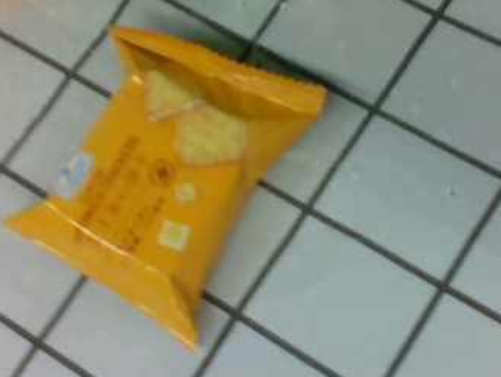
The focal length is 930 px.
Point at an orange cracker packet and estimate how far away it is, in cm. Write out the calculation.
Location: (140, 211)
Endpoints: (100, 282), (220, 56)
Apparent size = sqrt((220 - 100)^2 + (282 - 56)^2) = 256 px
Actual size ≈ 7.6 cm
Depth = focal length * actual size / apparent size = 930 * 7.6 / 256 = 27.6 cm
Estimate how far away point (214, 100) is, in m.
0.274
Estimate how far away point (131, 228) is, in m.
0.262
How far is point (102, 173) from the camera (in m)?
0.266
